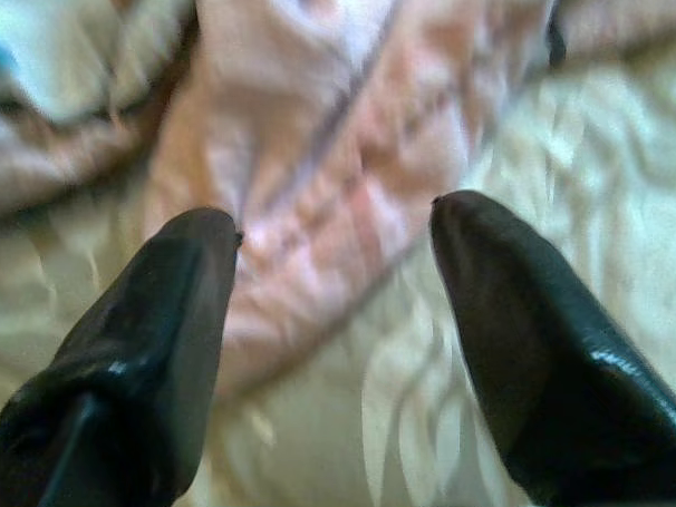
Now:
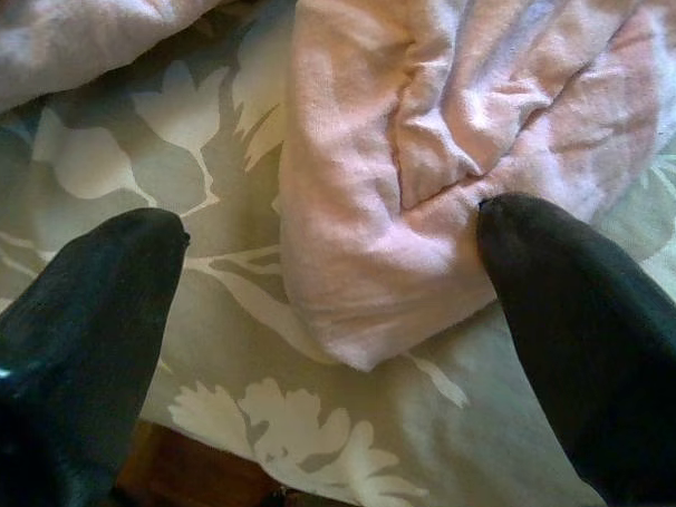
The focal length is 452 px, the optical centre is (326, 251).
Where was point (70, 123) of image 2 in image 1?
[2, 234]
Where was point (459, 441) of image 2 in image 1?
[271, 472]
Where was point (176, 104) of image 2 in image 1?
[80, 224]
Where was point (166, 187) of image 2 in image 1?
[67, 281]
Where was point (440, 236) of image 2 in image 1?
[233, 316]
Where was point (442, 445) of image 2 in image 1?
[260, 475]
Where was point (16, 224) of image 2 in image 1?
out of view
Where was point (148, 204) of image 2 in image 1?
[52, 293]
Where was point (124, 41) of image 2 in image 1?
[42, 188]
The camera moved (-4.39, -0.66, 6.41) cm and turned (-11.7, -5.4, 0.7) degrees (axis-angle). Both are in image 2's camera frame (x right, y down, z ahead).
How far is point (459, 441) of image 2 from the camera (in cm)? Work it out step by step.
In image 1: (271, 472)
Lens distortion: small
Corrected for the turn = (271, 472) rotated by (11.7, 5.4, -0.7) degrees = (318, 366)
Shift in x = 318 - 459 = -141 px
Pixels from centre = 318 - 326 = -8 px
Depth = (focal length * move right - pixels from centre * move ahead) / shift = (452 * (-4.39) - (-8) * 6.41) / (-141) = (-1984.28 - (-51.28)) / (-141) = -1933 / (-141) = 13.7 cm
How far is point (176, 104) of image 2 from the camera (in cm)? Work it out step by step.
In image 1: (80, 224)
Lens distortion: small
Corrected for the turn = (80, 224) rotated by (11.7, 5.4, -0.7) degrees = (125, 135)
Shift in x = 125 - 176 = -51 px
Pixels from centre = 125 - 326 = -201 px
Depth = (focal length * move right - pixels from centre * move ahead) / shift = (452 * (-4.39) - (-201) * 6.41) / (-51) = (-1984.28 - (-1288.41)) / (-51) = -695.87 / (-51) = 13.6 cm
